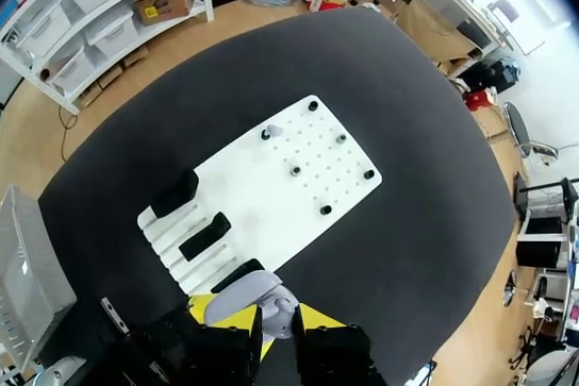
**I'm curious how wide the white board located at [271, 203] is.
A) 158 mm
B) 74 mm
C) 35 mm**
A

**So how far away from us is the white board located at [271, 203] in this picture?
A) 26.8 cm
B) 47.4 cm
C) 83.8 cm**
A

